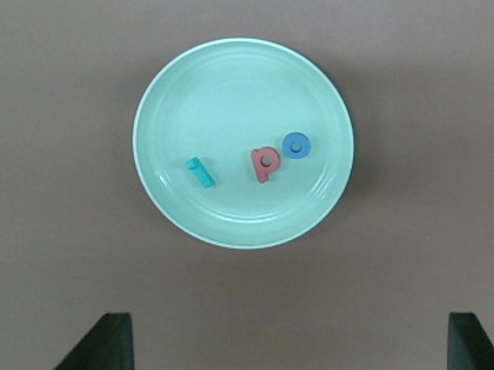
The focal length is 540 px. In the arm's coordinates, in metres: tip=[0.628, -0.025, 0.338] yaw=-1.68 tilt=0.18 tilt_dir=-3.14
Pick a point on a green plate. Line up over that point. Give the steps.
Green plate: at (231, 95)
Where the gripper would land: (306, 93)
Error right in the image ≈ -0.068 m
Error up in the image ≈ -0.001 m
Image right, in the arm's axes = (cos(yaw), sin(yaw)) = (cos(-1.68), sin(-1.68)) = (-0.109, -0.994)
Image up, in the arm's axes = (-sin(yaw), cos(yaw)) = (0.994, -0.109)
Move = error right * image right + error up * image up = -0.068 * (-0.109, -0.994) + (-0.001) * (0.994, -0.109) = (0.006, 0.068) m
Target = tip + move = (0.628, -0.025) + (0.006, 0.068) = (0.634, 0.043) m
Length of the move = sqrt(0.006^2 + 0.068^2) = 0.068 m
Already lined up (within 0.02 m)? 0.068 >= 0.02, so no
